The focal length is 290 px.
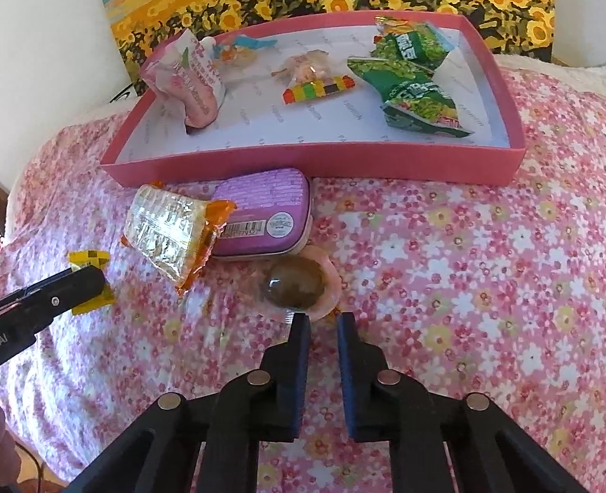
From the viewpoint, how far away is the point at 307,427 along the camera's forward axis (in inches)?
4.13

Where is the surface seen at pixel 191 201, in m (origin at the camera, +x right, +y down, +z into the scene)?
(-0.054, -0.021, 0.131)

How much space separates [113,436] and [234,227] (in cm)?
14.3

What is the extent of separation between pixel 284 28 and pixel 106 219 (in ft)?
0.765

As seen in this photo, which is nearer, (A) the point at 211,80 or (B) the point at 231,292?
(B) the point at 231,292

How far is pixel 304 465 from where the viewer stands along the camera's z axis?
9.8cm

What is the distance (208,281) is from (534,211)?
0.589ft

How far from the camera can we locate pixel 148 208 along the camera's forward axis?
0.150m

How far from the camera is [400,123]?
0.149m

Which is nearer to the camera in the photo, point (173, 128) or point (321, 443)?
point (321, 443)

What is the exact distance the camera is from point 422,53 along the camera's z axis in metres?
0.142

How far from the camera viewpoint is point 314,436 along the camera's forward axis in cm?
10.3

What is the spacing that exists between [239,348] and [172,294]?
53 millimetres

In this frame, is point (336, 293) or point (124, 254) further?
point (124, 254)

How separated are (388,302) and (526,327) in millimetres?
68

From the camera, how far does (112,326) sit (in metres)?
0.155

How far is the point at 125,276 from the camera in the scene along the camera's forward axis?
0.171 meters

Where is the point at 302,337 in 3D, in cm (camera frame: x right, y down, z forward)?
(0.0, 3.2, 10.1)

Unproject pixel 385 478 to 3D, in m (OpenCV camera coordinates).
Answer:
(0.031, 0.096, 0.088)

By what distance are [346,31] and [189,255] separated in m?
0.234

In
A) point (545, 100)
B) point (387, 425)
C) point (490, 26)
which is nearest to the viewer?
point (387, 425)

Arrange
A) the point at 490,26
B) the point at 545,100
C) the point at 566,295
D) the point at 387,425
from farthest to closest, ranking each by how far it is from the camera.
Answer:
the point at 490,26 > the point at 545,100 > the point at 566,295 > the point at 387,425

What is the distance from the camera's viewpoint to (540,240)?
111 millimetres
